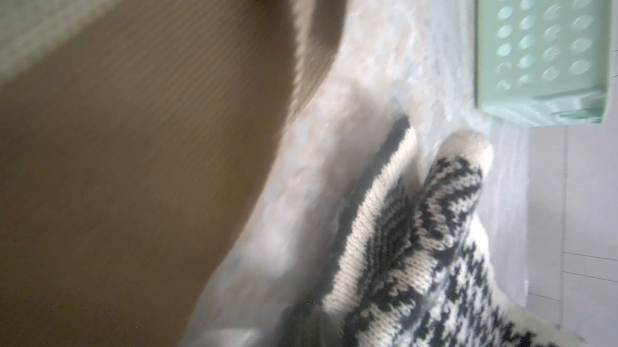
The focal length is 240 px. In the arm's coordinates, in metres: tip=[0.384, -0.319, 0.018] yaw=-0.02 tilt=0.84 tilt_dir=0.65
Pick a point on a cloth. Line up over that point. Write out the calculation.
Cloth: pixel (431, 327)
Spot straight below the gripper: (310, 312)
Error right in the picture ≈ 0.066 m
Error up in the picture ≈ -0.023 m
Picture right, in the arm's axes = (cos(yaw), sin(yaw)) = (cos(-0.02), sin(-0.02)) = (1.000, -0.020)
Picture up, in the arm's axes = (-sin(yaw), cos(yaw)) = (0.020, 1.000)
Move = error right * picture right + error up * picture up = 0.066 * (1.000, -0.020) + (-0.023) * (0.020, 1.000) = (0.066, -0.024) m
Goal = tip + move = (0.384, -0.319) + (0.066, -0.024) = (0.450, -0.343) m
Distance to move = sqrt(0.066^2 + (-0.024)^2) = 0.070 m
Lined up before the move (within 0.02 m)? 0.070 >= 0.02, so no
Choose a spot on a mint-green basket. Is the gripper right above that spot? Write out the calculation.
Mint-green basket: pixel (545, 6)
Spot straight below the gripper: (310, 312)
Error right in the picture ≈ 0.194 m
Error up in the picture ≈ 0.178 m
Picture right, in the arm's axes = (cos(yaw), sin(yaw)) = (cos(-0.02), sin(-0.02)) = (1.000, -0.020)
Picture up, in the arm's axes = (-sin(yaw), cos(yaw)) = (0.020, 1.000)
Move = error right * picture right + error up * picture up = 0.194 * (1.000, -0.020) + 0.178 * (0.020, 1.000) = (0.198, 0.174) m
Goal = tip + move = (0.384, -0.319) + (0.198, 0.174) = (0.582, -0.145) m
Distance to move = sqrt(0.198^2 + 0.174^2) = 0.264 m
Lined up (within 0.02 m)? 0.264 >= 0.02, so no
